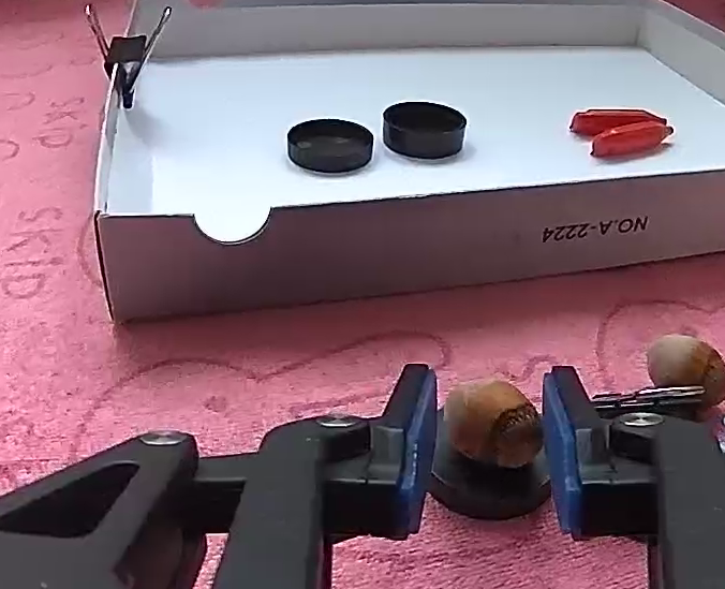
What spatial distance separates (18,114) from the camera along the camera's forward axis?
347 millimetres

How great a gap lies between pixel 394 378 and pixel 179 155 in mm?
144

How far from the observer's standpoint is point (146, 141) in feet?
1.021

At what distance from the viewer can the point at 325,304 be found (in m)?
0.237

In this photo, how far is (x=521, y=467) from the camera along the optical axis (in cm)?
17.4

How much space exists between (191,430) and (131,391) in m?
0.022

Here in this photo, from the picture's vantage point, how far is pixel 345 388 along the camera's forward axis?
209mm

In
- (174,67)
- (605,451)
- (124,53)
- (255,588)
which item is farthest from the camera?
(174,67)

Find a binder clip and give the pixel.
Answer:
[128,53]

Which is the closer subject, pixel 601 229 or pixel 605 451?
pixel 605 451

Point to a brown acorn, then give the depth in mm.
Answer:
(496, 423), 165 mm

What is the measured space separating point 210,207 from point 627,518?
0.205 metres

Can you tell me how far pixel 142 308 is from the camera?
0.735 ft

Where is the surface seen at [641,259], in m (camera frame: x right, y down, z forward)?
(0.092, -0.011, 0.254)

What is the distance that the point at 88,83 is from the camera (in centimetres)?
38.0

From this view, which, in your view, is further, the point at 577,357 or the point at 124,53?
the point at 124,53

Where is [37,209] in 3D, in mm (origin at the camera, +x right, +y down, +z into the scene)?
(-121, -28, 278)

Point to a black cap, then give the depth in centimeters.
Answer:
(490, 492), 17.1 centimeters

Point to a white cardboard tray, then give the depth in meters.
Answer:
[501,235], 0.234 meters

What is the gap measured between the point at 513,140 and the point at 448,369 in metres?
0.152

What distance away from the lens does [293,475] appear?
0.092m
